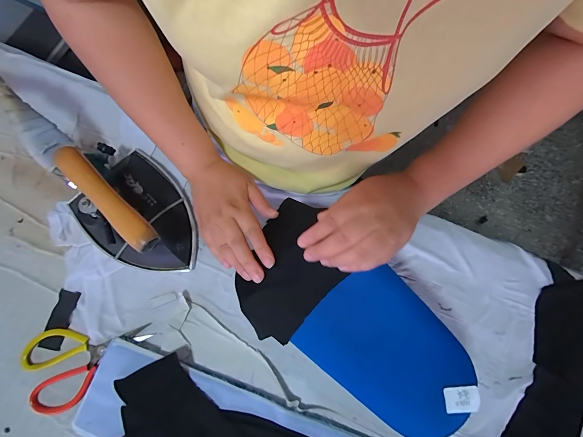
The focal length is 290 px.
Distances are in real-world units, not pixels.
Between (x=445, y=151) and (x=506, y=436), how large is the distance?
417 millimetres

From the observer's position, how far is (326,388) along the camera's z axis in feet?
1.37

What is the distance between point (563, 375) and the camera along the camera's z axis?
0.42m

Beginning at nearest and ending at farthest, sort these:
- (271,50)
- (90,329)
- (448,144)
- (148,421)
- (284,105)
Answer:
(271,50), (284,105), (448,144), (148,421), (90,329)

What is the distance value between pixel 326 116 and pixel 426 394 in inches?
11.75

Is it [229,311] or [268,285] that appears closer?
[268,285]

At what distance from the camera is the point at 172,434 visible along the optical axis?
1.257ft

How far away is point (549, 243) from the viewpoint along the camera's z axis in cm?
133.7

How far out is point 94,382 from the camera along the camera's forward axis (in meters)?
0.39

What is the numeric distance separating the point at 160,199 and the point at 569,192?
6.106ft

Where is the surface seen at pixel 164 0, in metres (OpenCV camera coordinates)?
(-0.077, -0.132, 0.176)

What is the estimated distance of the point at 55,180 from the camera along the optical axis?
0.48m

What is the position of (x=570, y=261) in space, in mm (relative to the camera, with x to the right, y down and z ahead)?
(1291, 199, 1345)

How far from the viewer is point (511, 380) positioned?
0.43m

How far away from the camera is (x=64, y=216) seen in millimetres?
450

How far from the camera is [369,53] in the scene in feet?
0.62

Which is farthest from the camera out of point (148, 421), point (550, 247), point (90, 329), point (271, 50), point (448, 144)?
point (550, 247)

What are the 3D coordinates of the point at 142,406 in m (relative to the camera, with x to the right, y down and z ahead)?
(-0.198, 0.250, 0.386)

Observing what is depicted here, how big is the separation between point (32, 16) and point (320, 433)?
4.564 ft

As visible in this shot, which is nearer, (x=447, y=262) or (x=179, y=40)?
(x=179, y=40)

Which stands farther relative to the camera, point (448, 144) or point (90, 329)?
point (90, 329)

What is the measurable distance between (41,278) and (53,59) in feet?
3.14

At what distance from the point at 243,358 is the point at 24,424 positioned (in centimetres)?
31.0
